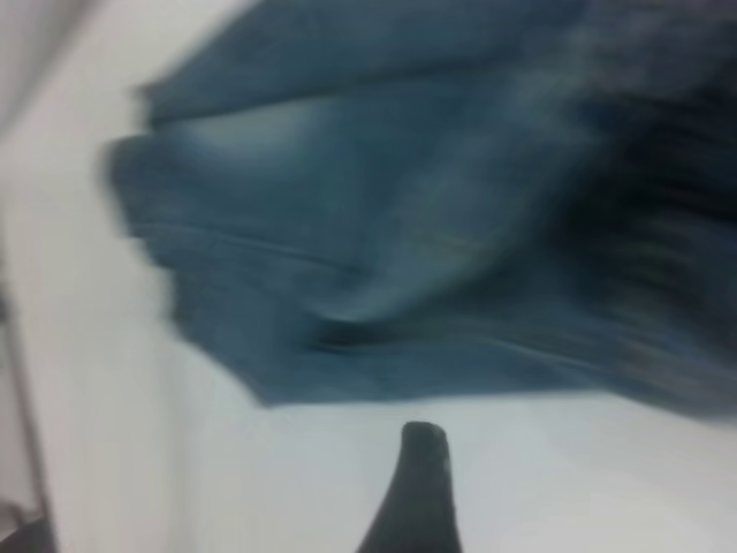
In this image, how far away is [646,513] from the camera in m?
0.278

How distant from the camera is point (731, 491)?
0.249 meters

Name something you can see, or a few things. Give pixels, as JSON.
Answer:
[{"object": "pants", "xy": [403, 229]}]

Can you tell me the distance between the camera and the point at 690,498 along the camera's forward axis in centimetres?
26.2

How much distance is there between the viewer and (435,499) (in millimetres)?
98
